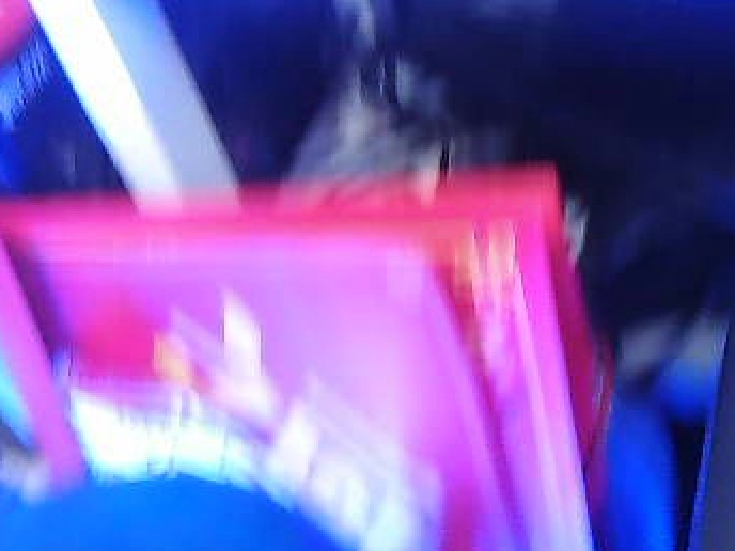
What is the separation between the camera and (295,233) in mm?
496

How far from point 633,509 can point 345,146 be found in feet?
1.476

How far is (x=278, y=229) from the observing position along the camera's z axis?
502mm

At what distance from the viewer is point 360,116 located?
88.5 cm

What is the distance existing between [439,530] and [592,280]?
0.207 metres

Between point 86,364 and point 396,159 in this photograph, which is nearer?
point 86,364

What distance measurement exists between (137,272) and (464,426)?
0.673 feet

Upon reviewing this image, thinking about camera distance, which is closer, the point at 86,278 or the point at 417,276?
the point at 417,276

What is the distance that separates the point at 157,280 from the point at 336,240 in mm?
127

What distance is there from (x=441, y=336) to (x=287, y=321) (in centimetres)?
9.1

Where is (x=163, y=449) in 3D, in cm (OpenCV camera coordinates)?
(-12.3, 10.6, 62.2)

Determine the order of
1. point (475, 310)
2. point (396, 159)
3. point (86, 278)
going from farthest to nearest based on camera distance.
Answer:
1. point (396, 159)
2. point (86, 278)
3. point (475, 310)

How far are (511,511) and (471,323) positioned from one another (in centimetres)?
11.1

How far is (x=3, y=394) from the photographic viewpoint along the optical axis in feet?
2.374

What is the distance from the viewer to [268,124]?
0.858 m

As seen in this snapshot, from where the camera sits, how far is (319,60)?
927 mm

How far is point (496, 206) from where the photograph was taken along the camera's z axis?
45.0 centimetres

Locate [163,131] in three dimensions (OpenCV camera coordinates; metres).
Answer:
(-0.128, -0.091, 0.624)

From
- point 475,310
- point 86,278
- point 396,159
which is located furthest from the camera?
point 396,159

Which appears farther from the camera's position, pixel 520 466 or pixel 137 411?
pixel 137 411

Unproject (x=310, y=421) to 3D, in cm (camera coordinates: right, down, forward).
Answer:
(-3.0, 8.0, 54.9)

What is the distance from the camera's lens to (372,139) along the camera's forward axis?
0.859 meters

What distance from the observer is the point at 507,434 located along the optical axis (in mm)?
489
